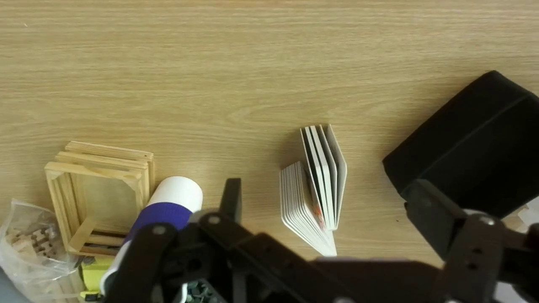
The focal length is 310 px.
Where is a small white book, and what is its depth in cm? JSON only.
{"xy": [313, 178], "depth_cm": 34.2}
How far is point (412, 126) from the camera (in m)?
0.40
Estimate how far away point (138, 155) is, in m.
0.41
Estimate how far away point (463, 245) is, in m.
0.09
